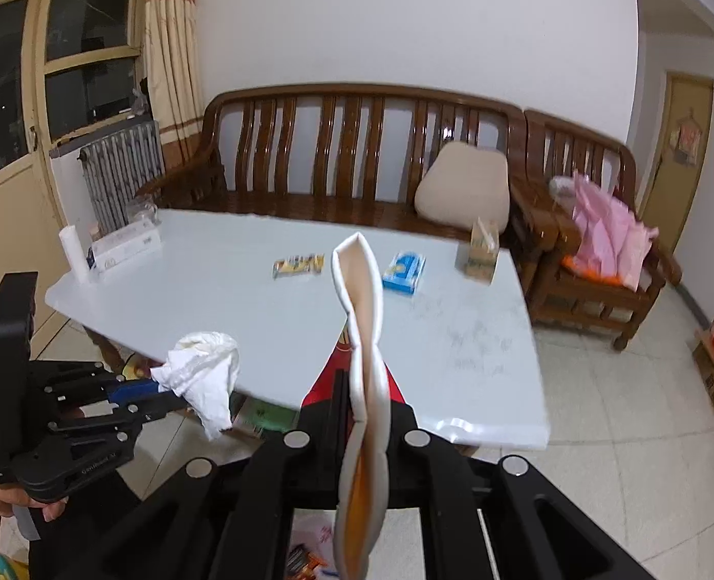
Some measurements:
Comparing how far the beige cushion located at column 463, row 185 and the white box located at column 123, row 244 are from the camera, the farther is the beige cushion.
The depth at the tissue box located at column 484, row 252 is 53 cm.
From where the picture was taken, the wooden bench located at column 357, row 143 is about 143 cm away.
The spot at column 412, row 48 appears at a camera distance of 117 cm.
Out of the spot at column 480, row 197 and the spot at column 251, row 84, closest to the camera is the spot at column 480, row 197.
Seen from the camera, the spot at column 353, row 112 lies at a depth of 138 cm.
The real-world distance between the white box located at column 123, row 244 and the beige cushion located at column 463, row 185 is approximately 123 cm.
